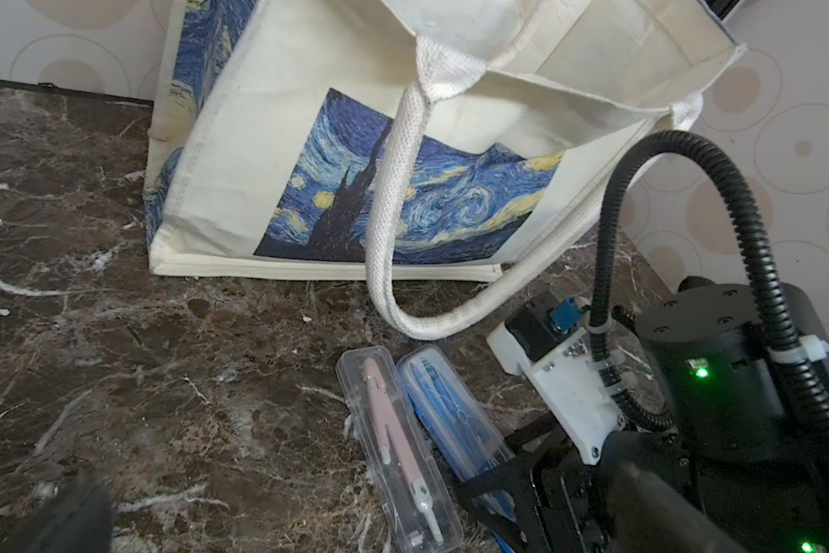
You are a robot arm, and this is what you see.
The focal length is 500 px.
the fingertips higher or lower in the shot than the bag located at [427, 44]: lower
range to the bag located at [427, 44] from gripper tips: 165 millimetres
